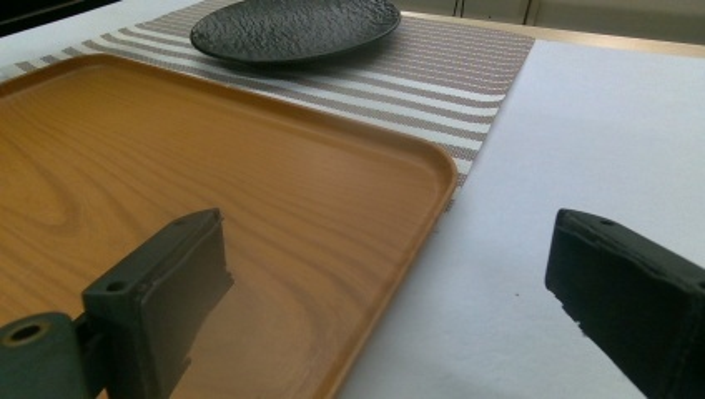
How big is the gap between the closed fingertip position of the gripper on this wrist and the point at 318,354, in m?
0.057

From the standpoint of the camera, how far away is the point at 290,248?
171mm

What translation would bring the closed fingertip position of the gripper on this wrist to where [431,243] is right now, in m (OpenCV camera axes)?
(0.029, 0.012, 0.060)

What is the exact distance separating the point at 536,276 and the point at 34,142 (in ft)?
1.066

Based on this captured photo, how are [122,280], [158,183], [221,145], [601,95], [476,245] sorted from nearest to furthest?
[122,280]
[476,245]
[158,183]
[221,145]
[601,95]

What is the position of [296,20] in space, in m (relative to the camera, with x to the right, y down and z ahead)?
(-0.058, -0.191, 0.382)

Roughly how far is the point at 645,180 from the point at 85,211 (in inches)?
12.08

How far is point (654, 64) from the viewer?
0.295 metres

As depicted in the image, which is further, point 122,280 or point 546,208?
point 546,208

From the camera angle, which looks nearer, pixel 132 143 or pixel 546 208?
pixel 546 208

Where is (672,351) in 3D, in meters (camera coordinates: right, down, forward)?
(0.057, 0.027, 0.063)

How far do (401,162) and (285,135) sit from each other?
0.081 m

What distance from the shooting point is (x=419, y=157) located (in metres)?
0.210

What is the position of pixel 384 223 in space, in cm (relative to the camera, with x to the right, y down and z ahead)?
(1.7, 1.1, 17.9)

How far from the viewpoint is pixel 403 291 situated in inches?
6.07

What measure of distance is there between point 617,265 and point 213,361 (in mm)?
130

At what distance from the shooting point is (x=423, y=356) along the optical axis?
0.439 ft

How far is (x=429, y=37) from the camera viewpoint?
0.354m

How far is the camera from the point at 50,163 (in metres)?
0.231

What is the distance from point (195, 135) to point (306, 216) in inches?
4.54

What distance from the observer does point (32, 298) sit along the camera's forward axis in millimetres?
158

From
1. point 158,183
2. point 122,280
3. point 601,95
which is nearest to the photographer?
point 122,280

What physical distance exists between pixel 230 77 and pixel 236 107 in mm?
61

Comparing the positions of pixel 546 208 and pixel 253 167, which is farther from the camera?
pixel 253 167

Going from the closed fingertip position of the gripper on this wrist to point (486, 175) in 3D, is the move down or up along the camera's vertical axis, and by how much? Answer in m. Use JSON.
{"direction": "up", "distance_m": 0.022}

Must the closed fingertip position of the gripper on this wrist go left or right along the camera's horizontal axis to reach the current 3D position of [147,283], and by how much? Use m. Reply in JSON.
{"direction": "left", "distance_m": 0.044}

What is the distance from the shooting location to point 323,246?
0.559ft
